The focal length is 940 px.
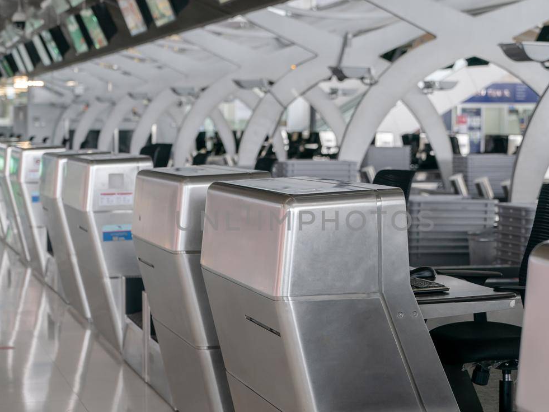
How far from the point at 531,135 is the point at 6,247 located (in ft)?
22.1

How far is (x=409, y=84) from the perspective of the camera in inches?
440

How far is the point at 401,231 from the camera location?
10.0ft

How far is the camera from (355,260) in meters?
3.00

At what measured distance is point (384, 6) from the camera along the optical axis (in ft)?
33.2

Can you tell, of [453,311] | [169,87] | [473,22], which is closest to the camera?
[453,311]

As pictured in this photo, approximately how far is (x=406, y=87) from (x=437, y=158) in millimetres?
3771

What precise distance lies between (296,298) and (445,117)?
25.7 m

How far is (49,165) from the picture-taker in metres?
7.30

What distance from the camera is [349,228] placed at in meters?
2.99

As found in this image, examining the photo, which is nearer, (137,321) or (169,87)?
(137,321)

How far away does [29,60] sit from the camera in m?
20.0

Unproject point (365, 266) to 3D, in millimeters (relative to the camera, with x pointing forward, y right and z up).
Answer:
(3016, 292, -196)

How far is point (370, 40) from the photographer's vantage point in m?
13.4

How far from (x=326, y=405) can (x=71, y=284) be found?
4.68 meters

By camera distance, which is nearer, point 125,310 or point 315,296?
point 315,296

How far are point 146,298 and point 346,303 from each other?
2.52 meters

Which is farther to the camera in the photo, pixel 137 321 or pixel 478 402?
pixel 137 321

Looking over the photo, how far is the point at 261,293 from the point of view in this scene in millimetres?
3017

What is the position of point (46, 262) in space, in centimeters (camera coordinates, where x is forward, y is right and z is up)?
(896, -216, -54)

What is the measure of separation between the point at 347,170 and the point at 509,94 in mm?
17788

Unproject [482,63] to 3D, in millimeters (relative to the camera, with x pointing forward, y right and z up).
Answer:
(22296, 4969, 3400)

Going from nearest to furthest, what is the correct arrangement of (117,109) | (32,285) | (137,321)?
1. (137,321)
2. (32,285)
3. (117,109)
